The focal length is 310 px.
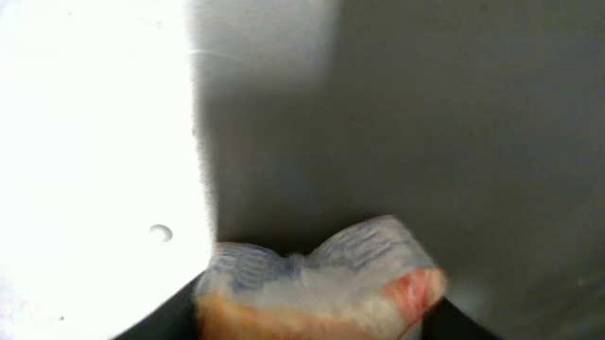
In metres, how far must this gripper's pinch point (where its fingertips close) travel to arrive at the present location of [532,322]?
0.092

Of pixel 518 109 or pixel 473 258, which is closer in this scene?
pixel 518 109

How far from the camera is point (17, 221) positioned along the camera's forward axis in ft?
0.267

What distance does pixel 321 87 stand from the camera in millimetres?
71

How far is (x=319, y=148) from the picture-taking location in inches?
3.06

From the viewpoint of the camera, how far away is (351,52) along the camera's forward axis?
0.068 meters

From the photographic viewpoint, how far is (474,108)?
7.6 cm

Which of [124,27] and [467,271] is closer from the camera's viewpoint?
[124,27]

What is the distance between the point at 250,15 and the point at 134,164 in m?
0.046

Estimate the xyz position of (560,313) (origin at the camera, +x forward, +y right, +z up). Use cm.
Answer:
(11.3, 9.5, -5.3)

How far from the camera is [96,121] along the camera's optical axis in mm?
71

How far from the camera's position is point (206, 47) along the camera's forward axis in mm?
66

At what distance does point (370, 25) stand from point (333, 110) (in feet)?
0.066

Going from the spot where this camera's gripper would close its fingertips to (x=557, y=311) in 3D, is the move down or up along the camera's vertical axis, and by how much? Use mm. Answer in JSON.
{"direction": "down", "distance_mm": 19}

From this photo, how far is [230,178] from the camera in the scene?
0.080 metres

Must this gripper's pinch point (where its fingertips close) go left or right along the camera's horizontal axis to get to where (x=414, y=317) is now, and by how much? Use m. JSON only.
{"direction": "right", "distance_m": 0.025}

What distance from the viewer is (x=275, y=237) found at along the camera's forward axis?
89mm

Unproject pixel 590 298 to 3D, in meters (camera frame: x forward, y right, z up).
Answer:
(0.111, 0.105, -0.047)

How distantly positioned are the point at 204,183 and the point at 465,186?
0.071m

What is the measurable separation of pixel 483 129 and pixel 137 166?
8.9 centimetres

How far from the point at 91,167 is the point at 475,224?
10.7cm

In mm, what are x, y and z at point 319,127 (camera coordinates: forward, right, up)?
(75, 4, 10)

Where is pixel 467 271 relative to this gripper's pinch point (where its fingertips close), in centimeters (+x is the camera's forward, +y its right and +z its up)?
(0.5, 5.5, 0.0)

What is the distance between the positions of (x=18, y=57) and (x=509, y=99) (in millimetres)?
112

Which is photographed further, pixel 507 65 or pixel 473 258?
pixel 473 258
